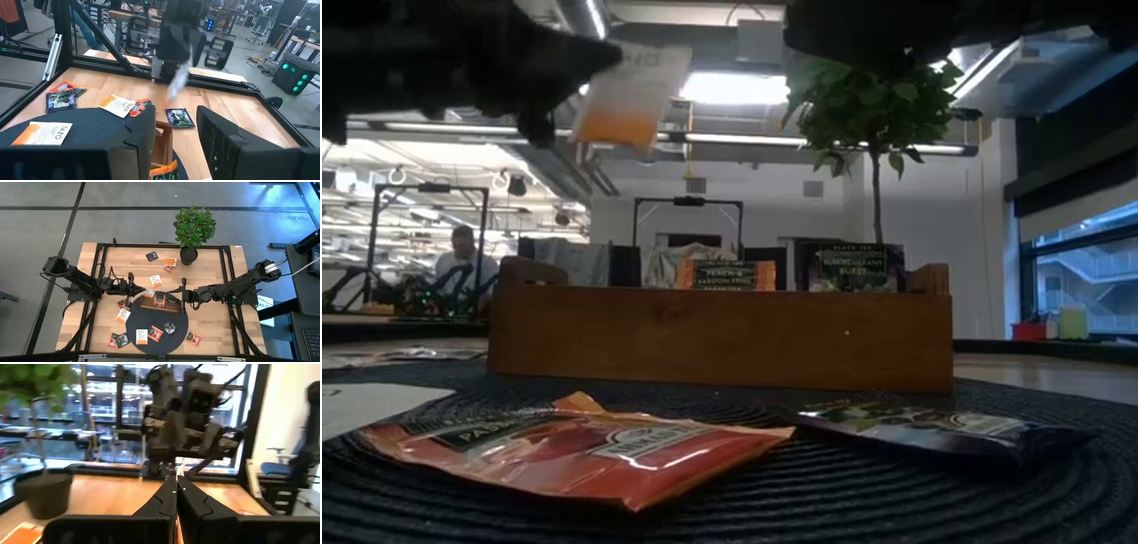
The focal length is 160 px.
**Please report the distance between the lens and the sachet seen at (178, 80).**
about 20.7 centimeters

**Which way is the sachet seen at (178, 80) from the fingertips, left or right, and how far?**
right 1.3 centimeters

